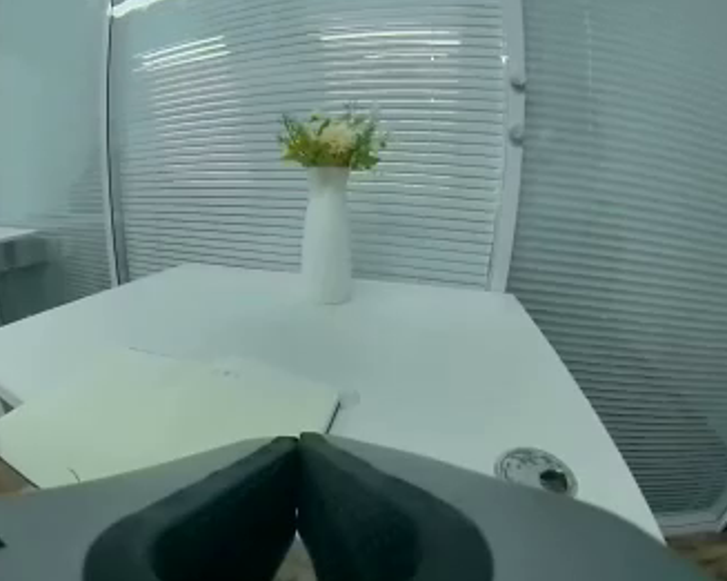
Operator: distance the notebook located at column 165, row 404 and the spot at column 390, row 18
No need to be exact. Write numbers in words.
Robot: Seventy-eight centimetres
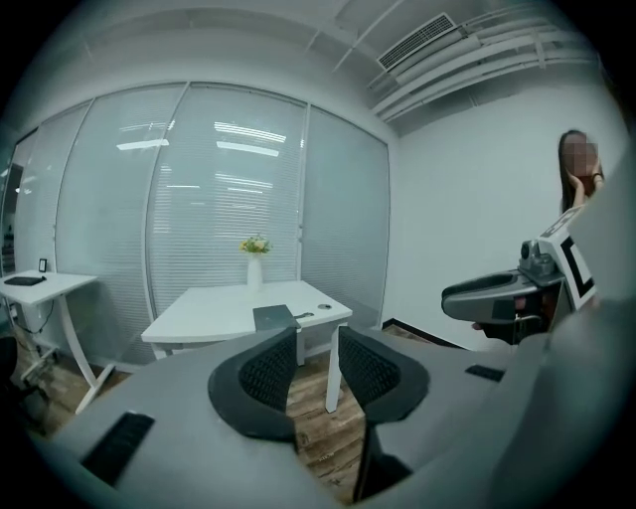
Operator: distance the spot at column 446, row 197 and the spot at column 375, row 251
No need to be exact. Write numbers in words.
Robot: Ninety-nine centimetres
